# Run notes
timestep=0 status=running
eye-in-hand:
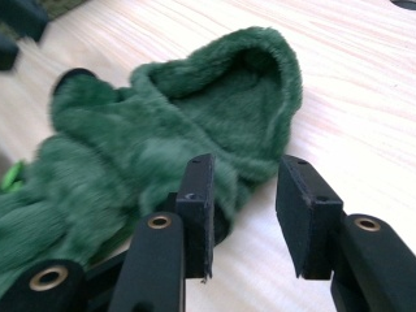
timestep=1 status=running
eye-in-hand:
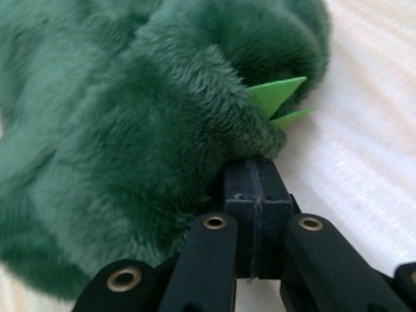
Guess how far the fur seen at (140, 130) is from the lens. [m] 0.077 m
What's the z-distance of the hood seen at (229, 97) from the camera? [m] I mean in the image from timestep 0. 0.214 m
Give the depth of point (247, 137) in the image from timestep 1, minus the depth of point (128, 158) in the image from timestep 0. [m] -0.085 m
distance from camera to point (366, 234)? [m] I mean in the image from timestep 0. 0.063 m
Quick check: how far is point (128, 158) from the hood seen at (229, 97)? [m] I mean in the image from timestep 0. 0.090 m
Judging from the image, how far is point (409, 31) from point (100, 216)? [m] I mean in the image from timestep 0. 0.301 m
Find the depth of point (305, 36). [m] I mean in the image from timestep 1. 0.088 m
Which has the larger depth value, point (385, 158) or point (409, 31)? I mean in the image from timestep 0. point (409, 31)
